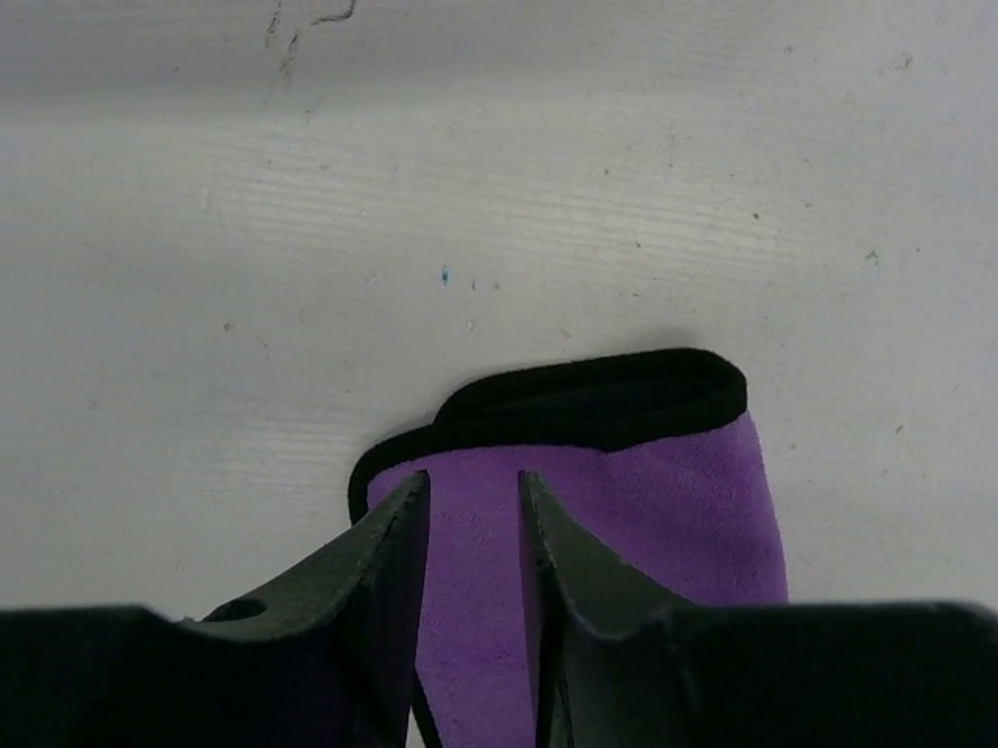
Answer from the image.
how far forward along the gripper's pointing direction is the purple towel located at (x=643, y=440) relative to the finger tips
Looks like 49 millimeters.
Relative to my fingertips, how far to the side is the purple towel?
Just about 57 millimeters to the right.
